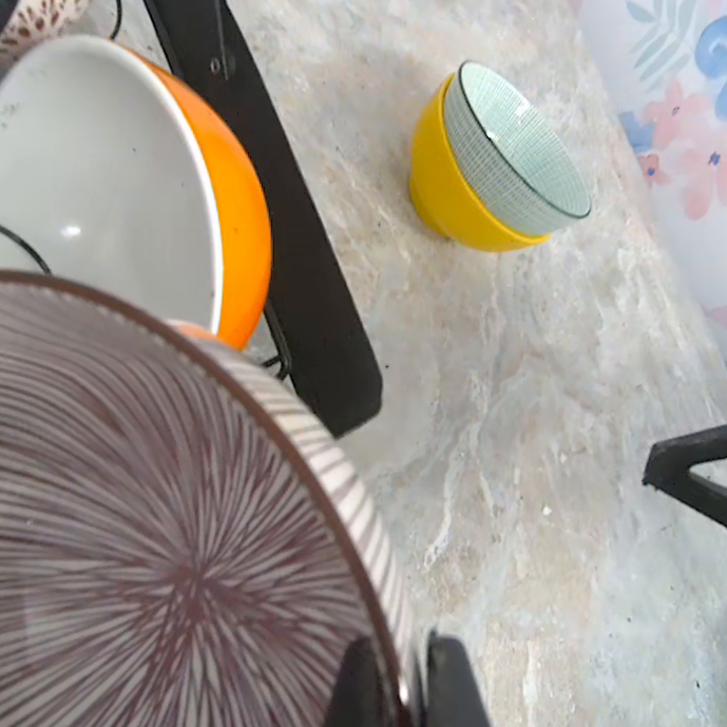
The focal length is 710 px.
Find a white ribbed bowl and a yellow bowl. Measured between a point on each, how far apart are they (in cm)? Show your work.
White ribbed bowl: at (21, 585), depth ≈ 12.0 cm
Yellow bowl: at (444, 180), depth ≈ 39.3 cm
Difference in the image plane ≈ 12.7 cm
Depth difference = 39.3 − 12.0 = 27.3 cm
Straight-line distance = √(difference in the image plane² + depth difference²) = √(12.7² + 27.3²) = 30.1 cm
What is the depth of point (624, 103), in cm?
78.4
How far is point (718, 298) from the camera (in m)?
0.730
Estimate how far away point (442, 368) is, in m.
0.395
